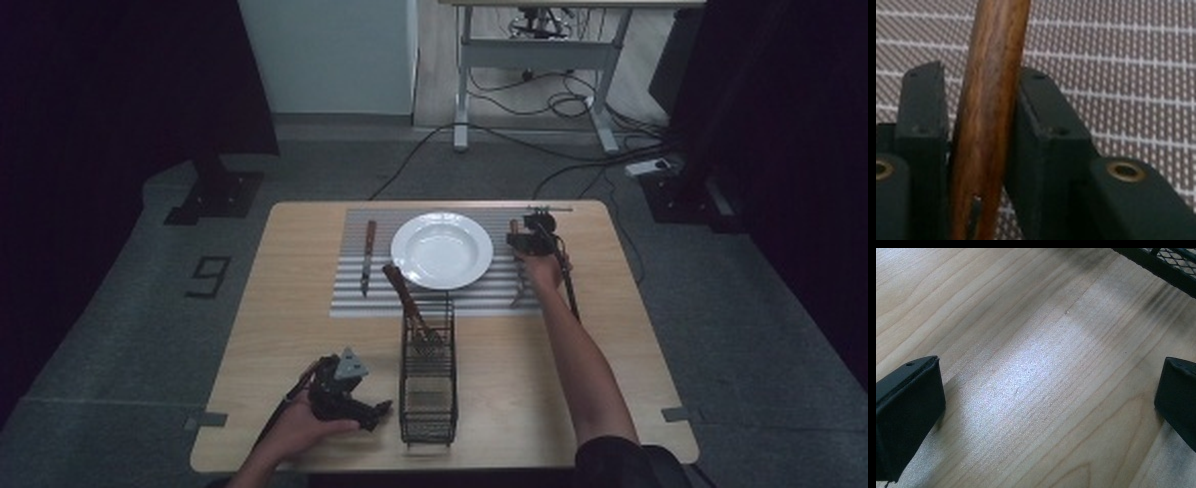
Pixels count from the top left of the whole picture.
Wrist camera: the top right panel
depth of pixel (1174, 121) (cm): 13.2
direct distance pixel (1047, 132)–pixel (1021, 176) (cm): 1.2
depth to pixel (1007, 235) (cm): 11.7
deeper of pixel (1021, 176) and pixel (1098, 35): pixel (1098, 35)
